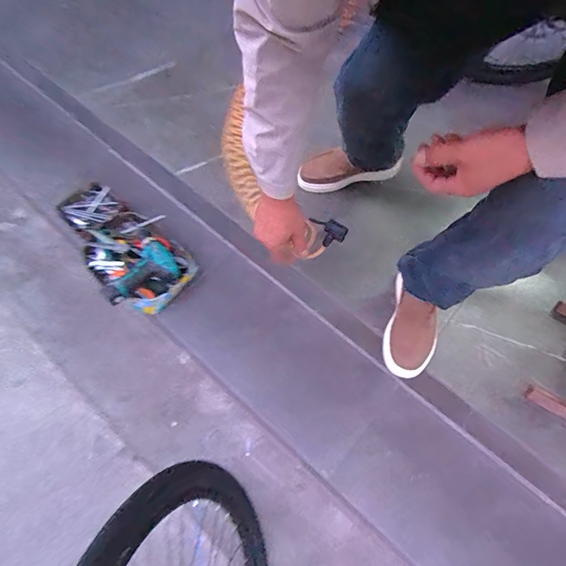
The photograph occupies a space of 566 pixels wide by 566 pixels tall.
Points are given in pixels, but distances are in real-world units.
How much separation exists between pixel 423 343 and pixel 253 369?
46.1cm

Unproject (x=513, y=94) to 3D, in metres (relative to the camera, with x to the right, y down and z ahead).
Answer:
(0.707, -0.579, 1.196)

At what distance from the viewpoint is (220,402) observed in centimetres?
112.4

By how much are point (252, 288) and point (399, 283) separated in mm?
427

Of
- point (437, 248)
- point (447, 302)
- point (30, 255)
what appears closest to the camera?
point (437, 248)

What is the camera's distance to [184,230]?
1140 millimetres

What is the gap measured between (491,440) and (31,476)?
1.106 m

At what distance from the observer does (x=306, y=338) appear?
42.98 inches

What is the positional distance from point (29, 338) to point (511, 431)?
128.6cm

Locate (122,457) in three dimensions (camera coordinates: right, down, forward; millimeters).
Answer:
(-417, 454, 1014)

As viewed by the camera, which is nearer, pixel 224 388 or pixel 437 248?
pixel 437 248

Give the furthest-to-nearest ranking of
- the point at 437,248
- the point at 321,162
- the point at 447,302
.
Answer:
the point at 321,162 → the point at 447,302 → the point at 437,248

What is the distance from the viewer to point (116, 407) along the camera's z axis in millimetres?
1091

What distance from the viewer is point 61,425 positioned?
1055 mm

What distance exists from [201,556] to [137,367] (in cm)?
57.3

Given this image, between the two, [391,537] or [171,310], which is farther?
[171,310]

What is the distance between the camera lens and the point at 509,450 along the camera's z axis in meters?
0.808

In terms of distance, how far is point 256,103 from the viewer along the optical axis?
482 millimetres

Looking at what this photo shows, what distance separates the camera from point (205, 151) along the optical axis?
1416 millimetres

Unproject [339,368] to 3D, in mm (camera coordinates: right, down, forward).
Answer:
(151, 228, 1038)

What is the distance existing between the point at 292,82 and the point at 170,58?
1.094 meters

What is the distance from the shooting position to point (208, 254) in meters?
1.142

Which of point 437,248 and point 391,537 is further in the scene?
point 391,537
